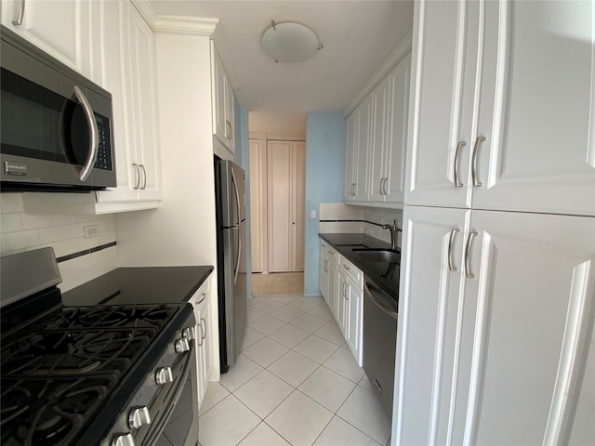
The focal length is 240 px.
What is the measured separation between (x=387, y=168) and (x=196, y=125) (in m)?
1.52

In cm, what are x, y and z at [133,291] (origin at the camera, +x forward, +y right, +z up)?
(130, -90, -37)

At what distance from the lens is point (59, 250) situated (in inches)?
46.6

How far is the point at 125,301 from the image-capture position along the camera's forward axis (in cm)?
116

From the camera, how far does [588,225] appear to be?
0.46 m

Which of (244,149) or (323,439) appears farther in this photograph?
(244,149)

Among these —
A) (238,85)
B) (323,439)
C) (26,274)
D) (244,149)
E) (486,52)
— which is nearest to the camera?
(486,52)

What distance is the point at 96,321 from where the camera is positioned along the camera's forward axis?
96cm

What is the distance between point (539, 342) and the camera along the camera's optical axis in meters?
0.54

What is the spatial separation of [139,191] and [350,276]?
5.50 ft

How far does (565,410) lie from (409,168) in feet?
2.78

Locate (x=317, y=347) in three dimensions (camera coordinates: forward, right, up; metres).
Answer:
(2.26, 0.19, -1.19)

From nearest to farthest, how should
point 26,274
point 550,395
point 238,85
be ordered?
1. point 550,395
2. point 26,274
3. point 238,85

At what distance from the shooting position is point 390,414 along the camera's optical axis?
1367 millimetres

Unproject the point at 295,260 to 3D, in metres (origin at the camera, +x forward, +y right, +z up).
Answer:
(4.69, -0.05, -0.74)

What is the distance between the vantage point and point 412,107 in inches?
40.4

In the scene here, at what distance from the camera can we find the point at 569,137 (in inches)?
19.4

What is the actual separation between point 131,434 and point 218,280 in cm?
116

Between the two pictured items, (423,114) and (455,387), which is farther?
(423,114)

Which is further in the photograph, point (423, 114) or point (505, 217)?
point (423, 114)

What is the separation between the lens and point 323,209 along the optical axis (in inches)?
131

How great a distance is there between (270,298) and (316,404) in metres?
1.85

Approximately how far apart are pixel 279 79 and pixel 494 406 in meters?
2.61
